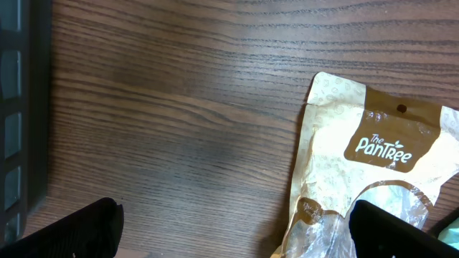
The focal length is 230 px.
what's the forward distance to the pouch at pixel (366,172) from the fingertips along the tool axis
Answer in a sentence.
The pouch at pixel (366,172) lies ahead of the gripper tips, along the gripper axis, by 93 millimeters.

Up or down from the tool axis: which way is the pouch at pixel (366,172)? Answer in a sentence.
For pointing at the pouch at pixel (366,172), the required vertical shift in the tool frame is down.

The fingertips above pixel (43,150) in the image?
No.

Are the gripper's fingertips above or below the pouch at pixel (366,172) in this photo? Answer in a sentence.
In the photo, the gripper's fingertips are below the pouch at pixel (366,172).

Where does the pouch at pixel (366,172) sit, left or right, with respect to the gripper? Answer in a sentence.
The pouch at pixel (366,172) lies to the gripper's right.

